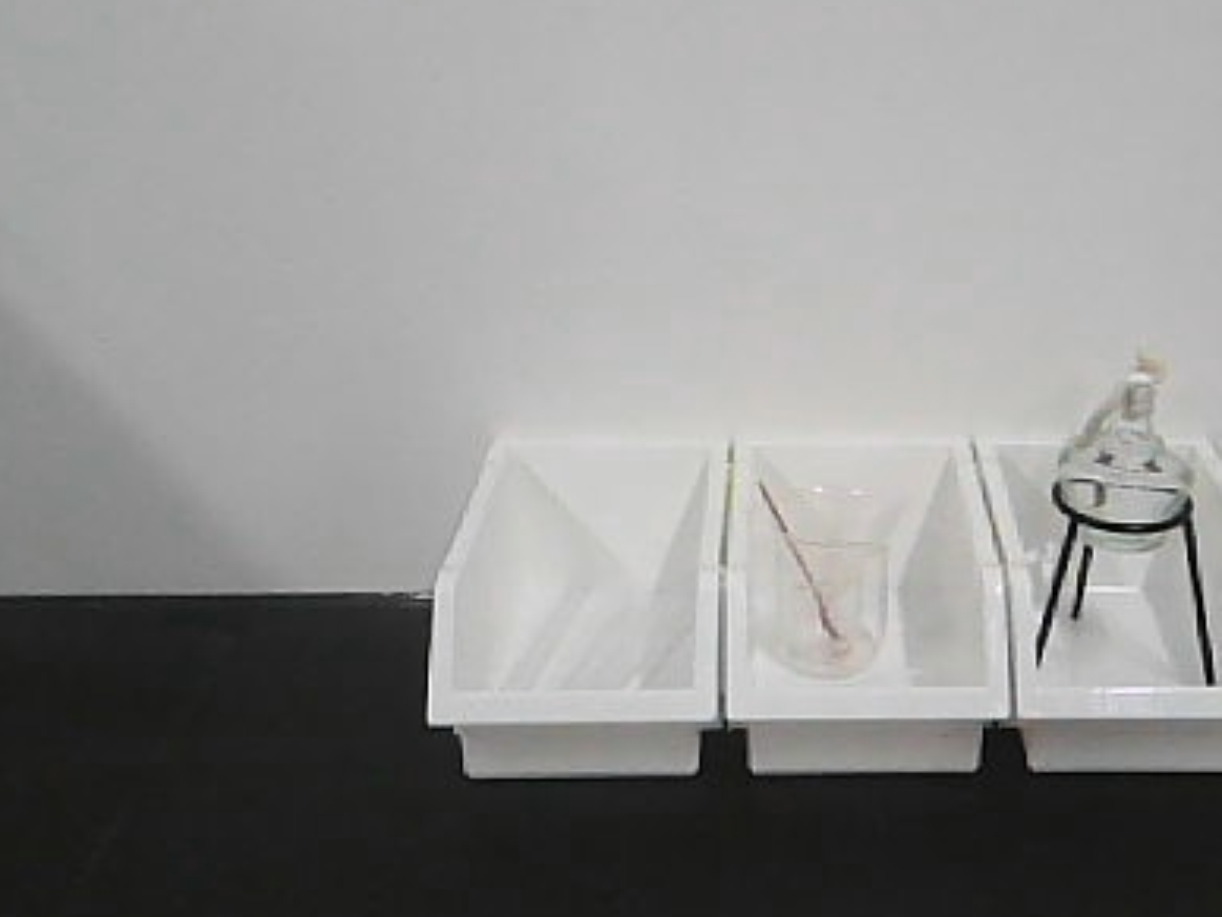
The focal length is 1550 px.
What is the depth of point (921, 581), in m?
1.046
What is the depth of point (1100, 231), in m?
0.961
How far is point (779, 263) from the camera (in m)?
0.969
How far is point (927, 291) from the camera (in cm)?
97.9
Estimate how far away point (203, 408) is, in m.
1.008
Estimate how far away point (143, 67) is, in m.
0.920
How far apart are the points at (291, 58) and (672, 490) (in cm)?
35.0
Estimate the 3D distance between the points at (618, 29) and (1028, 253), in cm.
28.2
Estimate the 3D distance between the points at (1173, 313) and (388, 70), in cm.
50.2
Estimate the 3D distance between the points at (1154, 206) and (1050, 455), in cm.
17.2
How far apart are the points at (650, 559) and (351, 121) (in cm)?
33.5
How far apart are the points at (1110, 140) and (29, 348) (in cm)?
69.4
